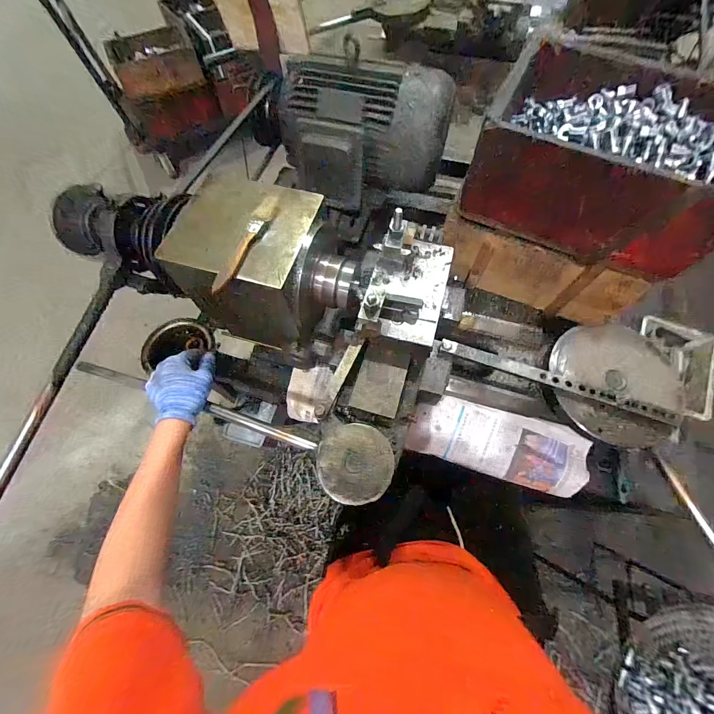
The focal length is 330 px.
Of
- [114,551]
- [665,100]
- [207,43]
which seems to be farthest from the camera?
[207,43]

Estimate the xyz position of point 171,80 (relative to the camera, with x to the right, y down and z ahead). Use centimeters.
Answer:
(-98.6, -146.4, 173.7)

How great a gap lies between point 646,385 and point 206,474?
1.34 m

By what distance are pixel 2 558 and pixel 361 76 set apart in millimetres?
899

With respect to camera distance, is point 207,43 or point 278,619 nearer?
point 278,619

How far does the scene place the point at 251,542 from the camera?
1.17m

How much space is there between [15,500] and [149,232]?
41.3 centimetres

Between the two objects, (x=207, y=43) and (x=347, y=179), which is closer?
(x=347, y=179)

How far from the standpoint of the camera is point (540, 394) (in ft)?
1.66

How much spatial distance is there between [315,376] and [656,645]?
0.70 metres

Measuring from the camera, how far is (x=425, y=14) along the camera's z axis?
0.93m

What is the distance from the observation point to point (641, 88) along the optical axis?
19.44 inches

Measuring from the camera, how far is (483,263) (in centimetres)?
64.0

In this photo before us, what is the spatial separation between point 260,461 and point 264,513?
184 millimetres

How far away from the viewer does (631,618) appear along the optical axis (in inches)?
20.71

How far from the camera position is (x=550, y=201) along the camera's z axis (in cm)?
49.6

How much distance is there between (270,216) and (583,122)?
501 millimetres

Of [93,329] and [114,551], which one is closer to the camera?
[114,551]

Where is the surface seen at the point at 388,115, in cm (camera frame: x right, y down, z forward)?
(5.3, -41.0, 55.5)

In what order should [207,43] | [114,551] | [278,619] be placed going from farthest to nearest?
[207,43] > [278,619] > [114,551]

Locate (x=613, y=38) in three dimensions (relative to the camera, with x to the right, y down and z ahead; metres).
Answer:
(0.519, -0.644, 0.663)

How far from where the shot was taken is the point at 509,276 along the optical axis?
646mm

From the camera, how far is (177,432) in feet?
1.41
